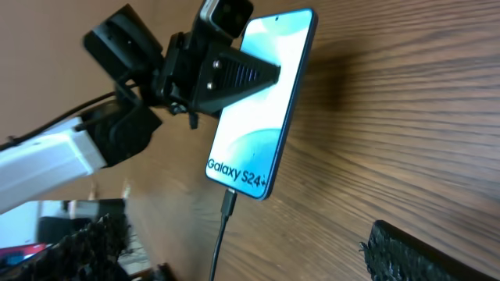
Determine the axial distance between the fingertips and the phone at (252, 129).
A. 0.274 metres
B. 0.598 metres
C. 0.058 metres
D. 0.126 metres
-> D
